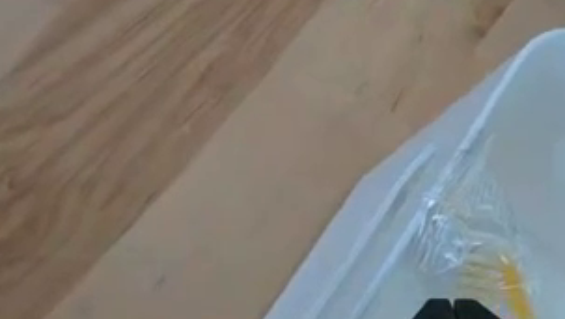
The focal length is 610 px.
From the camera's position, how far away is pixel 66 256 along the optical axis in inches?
6.30

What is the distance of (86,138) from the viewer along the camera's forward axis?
16.9 cm

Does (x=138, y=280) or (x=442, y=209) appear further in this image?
(x=442, y=209)

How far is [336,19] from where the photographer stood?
0.659 ft

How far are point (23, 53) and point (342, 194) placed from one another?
3.61 inches

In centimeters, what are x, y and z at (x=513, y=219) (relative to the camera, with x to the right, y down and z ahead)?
(7.8, 2.0, 19.5)

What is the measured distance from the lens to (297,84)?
191mm

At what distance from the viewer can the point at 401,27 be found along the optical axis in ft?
0.683

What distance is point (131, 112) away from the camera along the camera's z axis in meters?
0.174

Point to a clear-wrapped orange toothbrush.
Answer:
(487,258)

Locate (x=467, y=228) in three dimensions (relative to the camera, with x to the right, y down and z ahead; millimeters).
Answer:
(61, 23, 193)

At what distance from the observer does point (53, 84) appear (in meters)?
0.170

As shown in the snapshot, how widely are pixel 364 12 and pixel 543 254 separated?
10.2 centimetres

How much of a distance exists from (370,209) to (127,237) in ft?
0.223

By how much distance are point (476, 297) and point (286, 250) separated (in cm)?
6.6

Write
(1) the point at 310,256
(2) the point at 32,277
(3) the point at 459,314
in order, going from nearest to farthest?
(3) the point at 459,314 → (2) the point at 32,277 → (1) the point at 310,256

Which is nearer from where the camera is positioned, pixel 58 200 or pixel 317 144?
pixel 58 200

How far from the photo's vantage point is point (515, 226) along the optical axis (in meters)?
0.196
